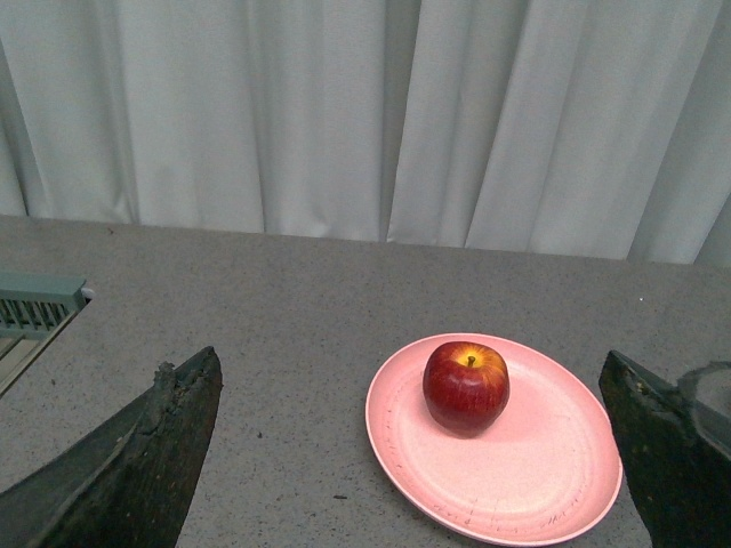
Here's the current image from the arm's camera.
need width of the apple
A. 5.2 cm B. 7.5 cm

B. 7.5 cm

